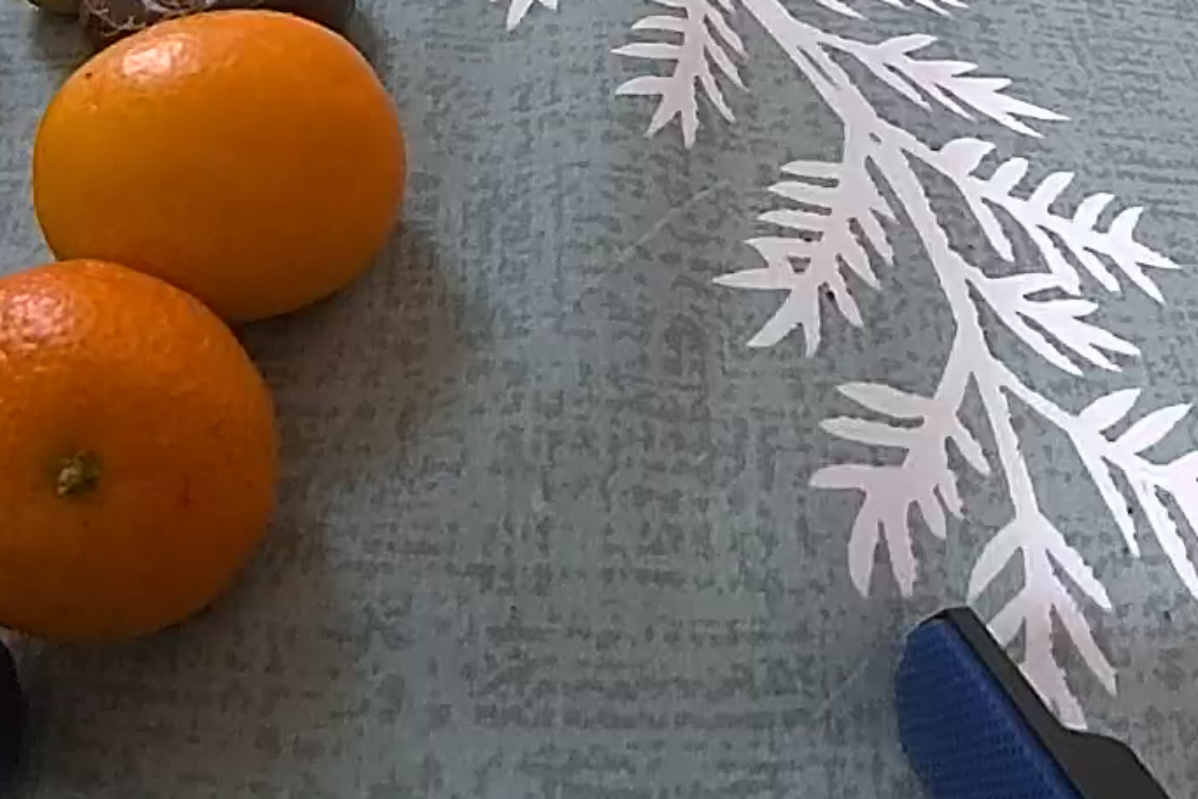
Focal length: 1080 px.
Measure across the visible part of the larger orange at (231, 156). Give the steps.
True size ≈ 4.3 cm
Endpoints: (57, 89), (398, 220)
Size in pixels = √((398 − 57)² + (220 − 89)²) = 365 px
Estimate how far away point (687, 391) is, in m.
0.126
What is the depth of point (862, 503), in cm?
11.8
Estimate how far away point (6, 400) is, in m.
0.092
